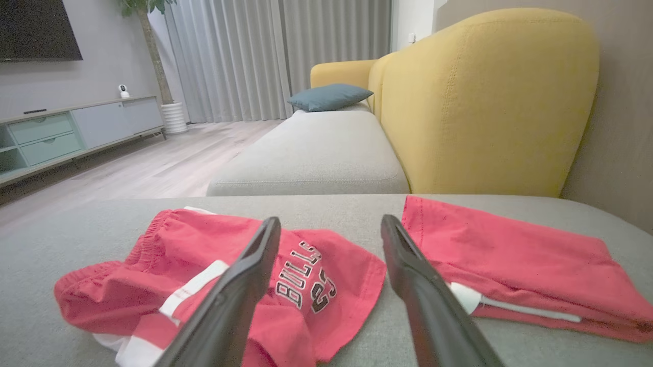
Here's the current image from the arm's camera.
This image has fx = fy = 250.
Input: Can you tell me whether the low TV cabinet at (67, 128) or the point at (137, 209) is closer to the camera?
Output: The point at (137, 209).
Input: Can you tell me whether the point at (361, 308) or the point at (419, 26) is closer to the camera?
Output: The point at (361, 308).
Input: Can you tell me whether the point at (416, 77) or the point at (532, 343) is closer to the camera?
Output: The point at (532, 343).
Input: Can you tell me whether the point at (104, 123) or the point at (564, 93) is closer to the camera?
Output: The point at (564, 93).
